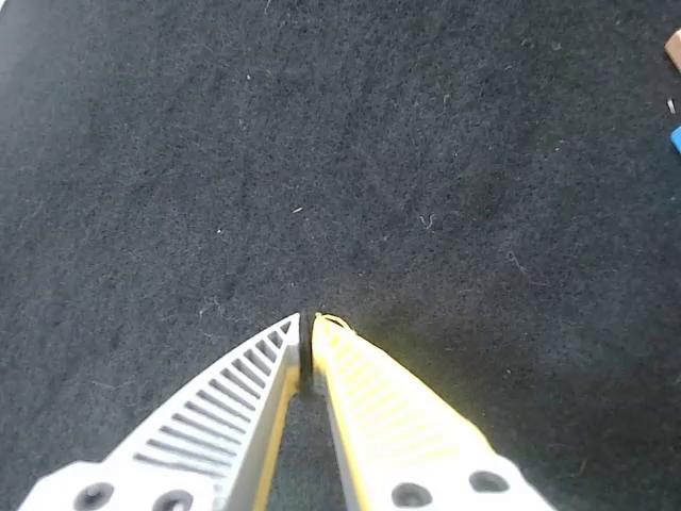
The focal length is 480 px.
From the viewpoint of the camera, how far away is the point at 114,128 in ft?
0.557

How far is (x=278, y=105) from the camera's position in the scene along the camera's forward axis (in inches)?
6.23

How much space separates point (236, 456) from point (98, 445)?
0.095 meters

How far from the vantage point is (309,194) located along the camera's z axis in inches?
5.96

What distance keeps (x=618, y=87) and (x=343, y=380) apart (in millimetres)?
114

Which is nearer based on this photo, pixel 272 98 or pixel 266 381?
pixel 266 381

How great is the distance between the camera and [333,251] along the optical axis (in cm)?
14.7

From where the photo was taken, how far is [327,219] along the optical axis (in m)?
0.149

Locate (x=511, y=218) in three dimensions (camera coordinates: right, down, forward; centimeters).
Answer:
(5.2, -0.9, 13.8)

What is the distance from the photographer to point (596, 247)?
132 millimetres

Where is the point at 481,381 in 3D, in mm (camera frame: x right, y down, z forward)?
(42, 36, 132)

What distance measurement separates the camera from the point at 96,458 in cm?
15.1

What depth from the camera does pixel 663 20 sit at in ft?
0.456

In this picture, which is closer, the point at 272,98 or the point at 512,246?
the point at 512,246

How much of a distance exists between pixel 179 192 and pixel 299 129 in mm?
45

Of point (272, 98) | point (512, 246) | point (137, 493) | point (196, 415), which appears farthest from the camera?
point (272, 98)

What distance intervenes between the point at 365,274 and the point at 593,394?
6.8cm

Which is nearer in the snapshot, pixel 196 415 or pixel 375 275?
pixel 196 415

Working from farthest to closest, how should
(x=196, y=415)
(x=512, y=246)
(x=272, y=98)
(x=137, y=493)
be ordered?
(x=272, y=98) → (x=512, y=246) → (x=196, y=415) → (x=137, y=493)

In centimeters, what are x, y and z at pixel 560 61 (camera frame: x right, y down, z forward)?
(6.8, -5.5, 14.3)

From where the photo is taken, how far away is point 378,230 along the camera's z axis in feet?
0.476

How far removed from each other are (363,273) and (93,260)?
0.091 metres

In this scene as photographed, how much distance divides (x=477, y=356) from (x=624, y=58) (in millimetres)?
95
